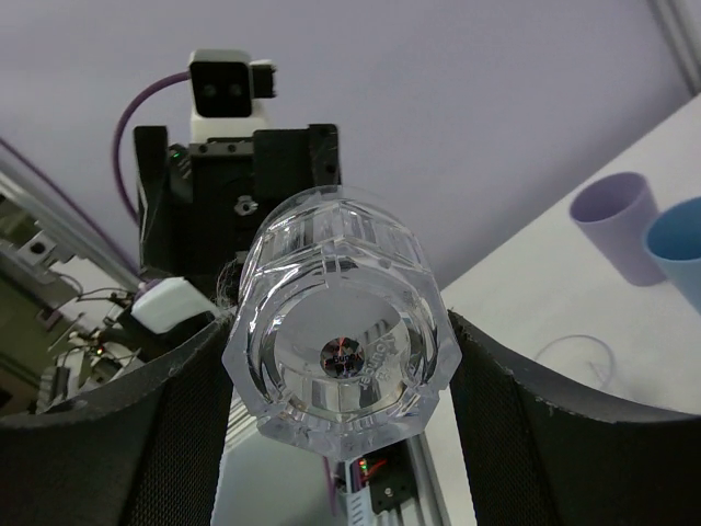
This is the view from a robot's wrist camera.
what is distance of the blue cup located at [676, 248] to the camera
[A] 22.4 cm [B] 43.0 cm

B

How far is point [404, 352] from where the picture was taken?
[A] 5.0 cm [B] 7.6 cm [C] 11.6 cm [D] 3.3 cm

C

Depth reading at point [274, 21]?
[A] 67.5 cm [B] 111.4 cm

A

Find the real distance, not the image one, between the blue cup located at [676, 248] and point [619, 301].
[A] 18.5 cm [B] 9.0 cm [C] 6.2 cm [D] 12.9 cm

D

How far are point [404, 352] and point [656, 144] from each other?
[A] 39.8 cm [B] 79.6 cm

B

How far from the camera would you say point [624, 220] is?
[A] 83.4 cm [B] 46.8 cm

B

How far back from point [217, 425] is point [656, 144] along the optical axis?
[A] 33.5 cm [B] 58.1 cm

B

